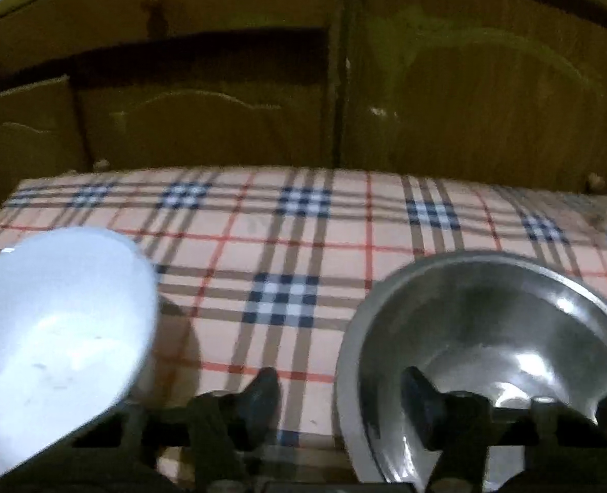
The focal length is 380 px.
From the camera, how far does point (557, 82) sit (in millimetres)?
362

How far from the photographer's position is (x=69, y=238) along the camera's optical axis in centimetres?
17.6

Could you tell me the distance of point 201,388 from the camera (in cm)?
18.3

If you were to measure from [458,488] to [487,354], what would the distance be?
14.9 cm

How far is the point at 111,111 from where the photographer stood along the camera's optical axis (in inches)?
19.44

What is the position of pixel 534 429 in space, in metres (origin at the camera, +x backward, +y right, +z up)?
(-0.070, 0.053, -0.042)

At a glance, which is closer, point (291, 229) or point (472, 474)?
point (472, 474)

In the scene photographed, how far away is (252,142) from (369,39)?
7.98 inches

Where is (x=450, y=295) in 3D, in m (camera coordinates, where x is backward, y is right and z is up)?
(-0.183, 0.075, -0.024)

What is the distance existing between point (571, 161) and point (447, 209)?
279mm

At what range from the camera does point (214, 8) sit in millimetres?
369

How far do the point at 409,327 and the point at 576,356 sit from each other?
0.332 feet

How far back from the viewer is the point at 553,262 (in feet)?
0.83

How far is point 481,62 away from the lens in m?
0.38

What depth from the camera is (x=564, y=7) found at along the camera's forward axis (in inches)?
11.86

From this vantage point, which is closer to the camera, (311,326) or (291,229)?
(311,326)

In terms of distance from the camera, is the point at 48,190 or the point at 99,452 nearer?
the point at 99,452

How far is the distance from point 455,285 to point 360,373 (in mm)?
78

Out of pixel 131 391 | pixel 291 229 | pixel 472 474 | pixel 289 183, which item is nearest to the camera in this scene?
pixel 472 474

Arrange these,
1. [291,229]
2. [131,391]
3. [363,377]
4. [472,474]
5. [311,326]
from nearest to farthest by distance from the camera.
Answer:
1. [472,474]
2. [131,391]
3. [363,377]
4. [311,326]
5. [291,229]

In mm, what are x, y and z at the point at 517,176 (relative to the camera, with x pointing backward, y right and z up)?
(-450, 282, 101)

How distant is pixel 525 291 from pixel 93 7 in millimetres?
558

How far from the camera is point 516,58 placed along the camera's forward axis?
36.0cm
